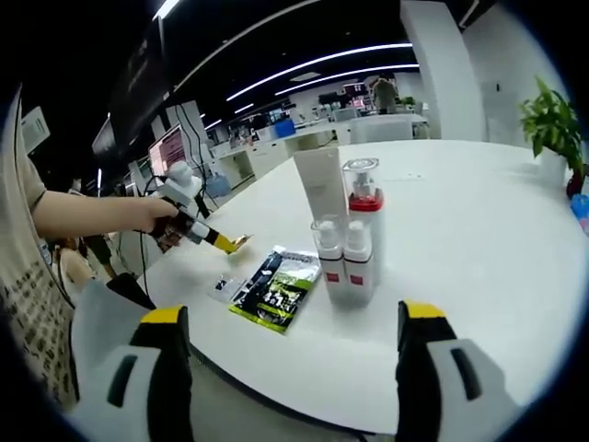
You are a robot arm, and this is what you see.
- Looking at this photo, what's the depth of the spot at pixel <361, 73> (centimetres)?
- ~397 centimetres
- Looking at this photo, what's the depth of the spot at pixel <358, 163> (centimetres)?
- ~19 centimetres
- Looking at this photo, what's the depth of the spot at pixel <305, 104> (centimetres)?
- ~502 centimetres
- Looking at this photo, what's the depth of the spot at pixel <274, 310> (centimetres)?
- ~25 centimetres
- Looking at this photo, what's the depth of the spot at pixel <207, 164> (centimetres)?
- ~347 centimetres
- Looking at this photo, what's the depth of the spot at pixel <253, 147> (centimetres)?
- ~296 centimetres
